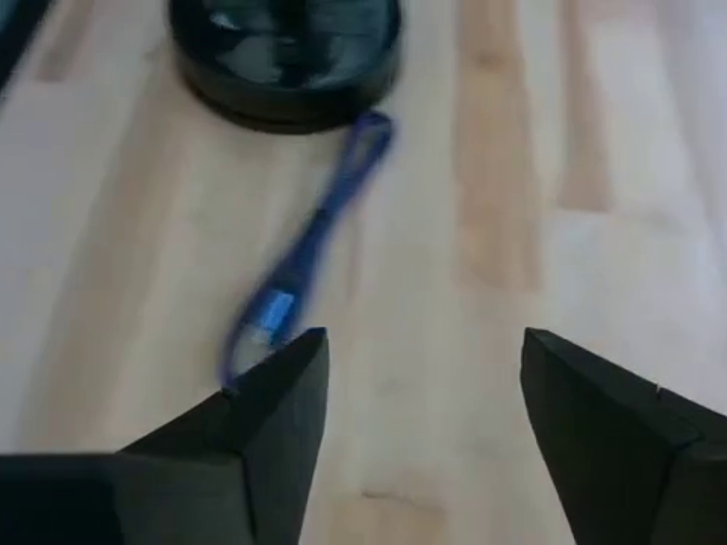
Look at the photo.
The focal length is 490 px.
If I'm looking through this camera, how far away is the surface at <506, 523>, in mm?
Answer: It's 183 mm away.
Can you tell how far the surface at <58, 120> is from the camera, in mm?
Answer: It's about 250 mm away.
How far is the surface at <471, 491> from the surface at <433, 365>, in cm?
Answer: Roughly 5.1 cm in a straight line.
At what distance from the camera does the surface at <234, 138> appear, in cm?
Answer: It's 25.2 cm away.
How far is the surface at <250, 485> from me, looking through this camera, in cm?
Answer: The surface at <250, 485> sits about 6.2 cm away.
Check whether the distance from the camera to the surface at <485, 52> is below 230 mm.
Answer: No.
